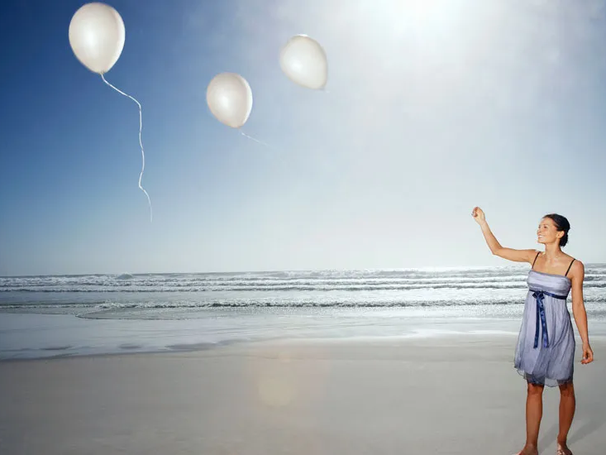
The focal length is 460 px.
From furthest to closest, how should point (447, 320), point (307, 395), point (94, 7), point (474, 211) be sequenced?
point (447, 320) > point (94, 7) > point (307, 395) > point (474, 211)

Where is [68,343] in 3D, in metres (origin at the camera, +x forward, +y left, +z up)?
(8.41, 4.20, -2.09)

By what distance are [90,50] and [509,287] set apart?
20.3 metres

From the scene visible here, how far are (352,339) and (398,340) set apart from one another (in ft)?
2.71

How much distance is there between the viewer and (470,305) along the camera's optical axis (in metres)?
14.4

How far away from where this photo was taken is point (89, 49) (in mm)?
6921

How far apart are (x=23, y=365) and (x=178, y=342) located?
2.35m

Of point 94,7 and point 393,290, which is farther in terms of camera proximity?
point 393,290

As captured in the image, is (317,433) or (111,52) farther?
(111,52)

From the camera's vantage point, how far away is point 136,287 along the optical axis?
2942 centimetres

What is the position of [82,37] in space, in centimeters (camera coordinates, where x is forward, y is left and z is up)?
(689, 324, 279)

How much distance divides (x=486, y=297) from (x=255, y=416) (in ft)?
48.8

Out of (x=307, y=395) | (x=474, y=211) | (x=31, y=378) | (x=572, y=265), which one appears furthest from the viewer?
(x=31, y=378)

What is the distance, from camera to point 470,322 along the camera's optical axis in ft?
33.7

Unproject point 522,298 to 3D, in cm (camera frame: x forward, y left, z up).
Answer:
(1645, -809, -261)

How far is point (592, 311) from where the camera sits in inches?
484

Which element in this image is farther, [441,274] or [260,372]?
[441,274]

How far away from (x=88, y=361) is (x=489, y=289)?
1808 centimetres

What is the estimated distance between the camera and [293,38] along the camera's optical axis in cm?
780

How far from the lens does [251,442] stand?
374 centimetres

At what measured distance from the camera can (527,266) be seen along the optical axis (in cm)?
4992

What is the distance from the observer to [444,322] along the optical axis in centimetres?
1028

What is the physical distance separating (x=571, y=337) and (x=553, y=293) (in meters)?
0.34
